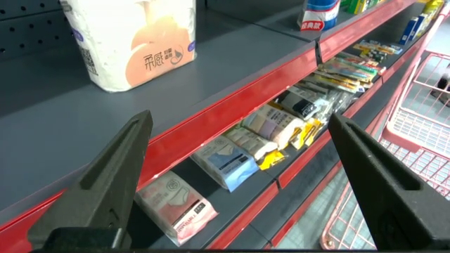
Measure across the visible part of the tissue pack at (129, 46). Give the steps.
Real size ≈ 15.0 cm
Opposite edges: (79, 46), (194, 46)
Size in pixels = 194 - 79 = 115 px
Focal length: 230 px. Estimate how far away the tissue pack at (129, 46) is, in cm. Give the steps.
Distance = focal length * real size / size in pixels = 230 * 15.0 / 115 = 30.0 cm
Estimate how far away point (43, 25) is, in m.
0.387
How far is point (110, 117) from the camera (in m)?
0.275
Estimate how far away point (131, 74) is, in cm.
29.8
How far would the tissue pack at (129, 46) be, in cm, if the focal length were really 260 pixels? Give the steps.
Distance = focal length * real size / size in pixels = 260 * 15.0 / 115 = 33.9 cm
